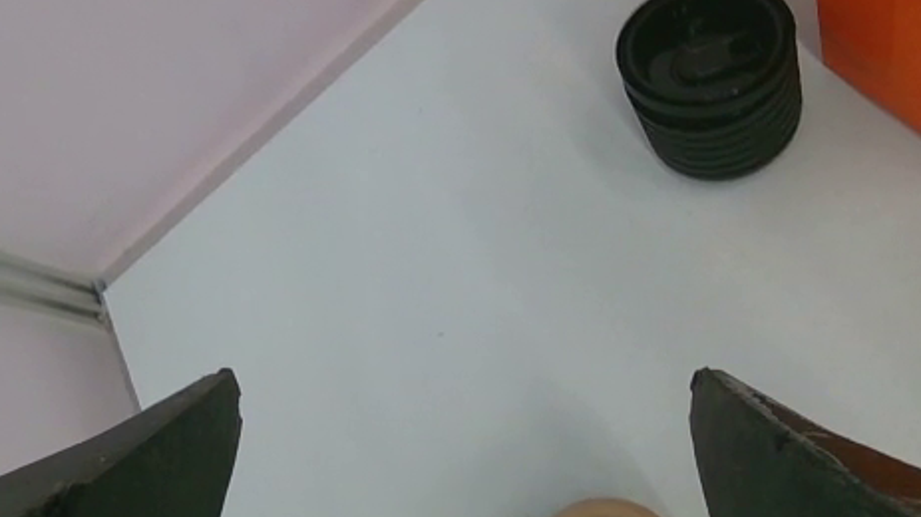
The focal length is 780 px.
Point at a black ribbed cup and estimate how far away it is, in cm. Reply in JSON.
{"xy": [709, 60], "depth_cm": 42.1}
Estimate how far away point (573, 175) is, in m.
0.514
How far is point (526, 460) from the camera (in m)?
0.478
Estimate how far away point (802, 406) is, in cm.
41.9
